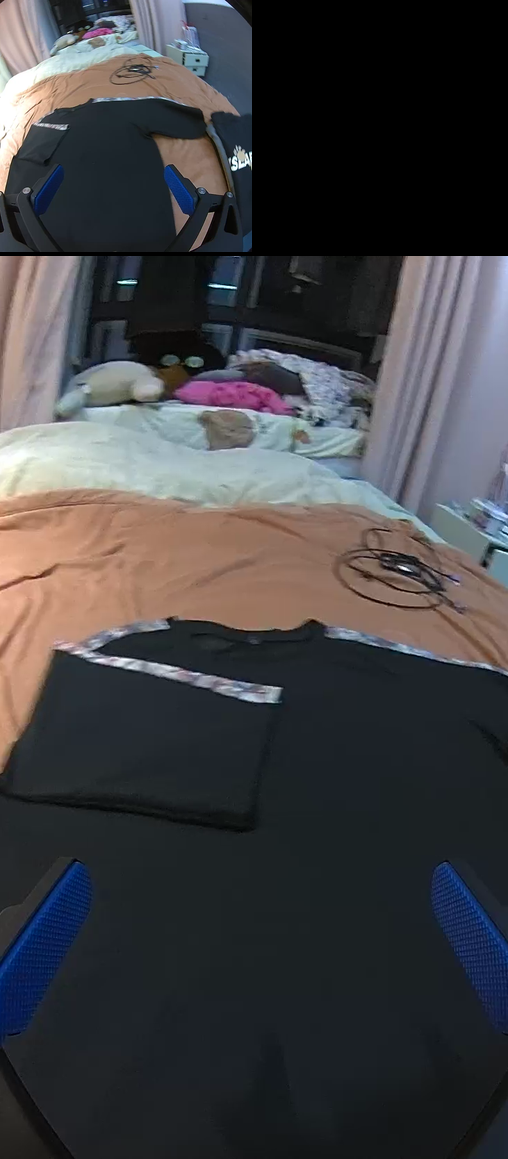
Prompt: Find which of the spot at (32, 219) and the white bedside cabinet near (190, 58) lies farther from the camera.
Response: the white bedside cabinet near (190, 58)

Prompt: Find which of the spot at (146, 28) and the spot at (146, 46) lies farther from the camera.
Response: the spot at (146, 46)

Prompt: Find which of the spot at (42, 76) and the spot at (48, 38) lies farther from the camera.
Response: the spot at (48, 38)

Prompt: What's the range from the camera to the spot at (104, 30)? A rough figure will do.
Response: 119 centimetres

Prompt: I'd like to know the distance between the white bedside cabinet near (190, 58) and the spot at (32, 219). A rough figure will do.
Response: 158 centimetres

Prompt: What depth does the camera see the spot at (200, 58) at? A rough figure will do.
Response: 111 centimetres

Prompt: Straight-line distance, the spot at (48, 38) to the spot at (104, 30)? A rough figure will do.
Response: 70 centimetres

